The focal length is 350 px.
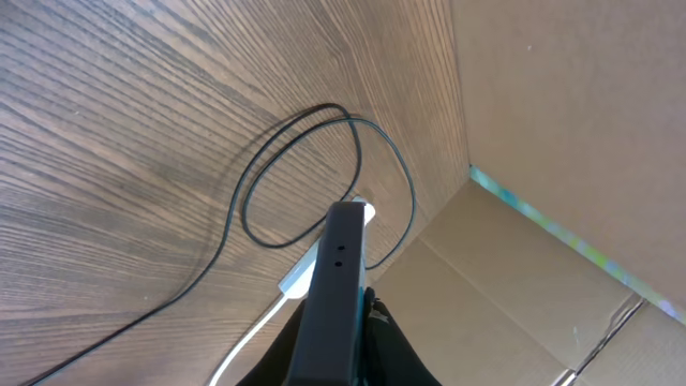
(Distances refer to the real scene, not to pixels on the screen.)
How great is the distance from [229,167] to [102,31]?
0.547 feet

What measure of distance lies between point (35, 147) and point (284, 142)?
0.714 ft

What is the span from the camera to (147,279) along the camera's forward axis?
15.08 inches

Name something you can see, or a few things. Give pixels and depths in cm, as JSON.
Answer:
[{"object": "charger", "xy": [245, 204], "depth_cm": 41.2}, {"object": "phone", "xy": [334, 290], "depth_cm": 7.8}]

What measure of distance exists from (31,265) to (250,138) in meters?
0.214

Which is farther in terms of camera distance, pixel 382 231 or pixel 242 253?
pixel 382 231

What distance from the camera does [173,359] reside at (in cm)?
51.2

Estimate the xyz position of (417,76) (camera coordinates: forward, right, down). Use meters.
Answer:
(0.498, 0.105, -0.167)

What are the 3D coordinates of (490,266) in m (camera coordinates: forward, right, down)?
(0.847, 0.357, 0.178)

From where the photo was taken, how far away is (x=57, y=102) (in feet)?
0.765

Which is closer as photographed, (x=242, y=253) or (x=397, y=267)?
(x=242, y=253)

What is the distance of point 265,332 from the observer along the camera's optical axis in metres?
0.663

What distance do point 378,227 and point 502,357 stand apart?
1.336ft

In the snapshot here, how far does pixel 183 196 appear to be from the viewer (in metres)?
0.350

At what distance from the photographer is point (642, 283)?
0.690 meters

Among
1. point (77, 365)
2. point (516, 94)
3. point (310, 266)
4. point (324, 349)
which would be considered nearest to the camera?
point (324, 349)

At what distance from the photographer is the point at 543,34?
387mm

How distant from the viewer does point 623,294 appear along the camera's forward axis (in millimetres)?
733
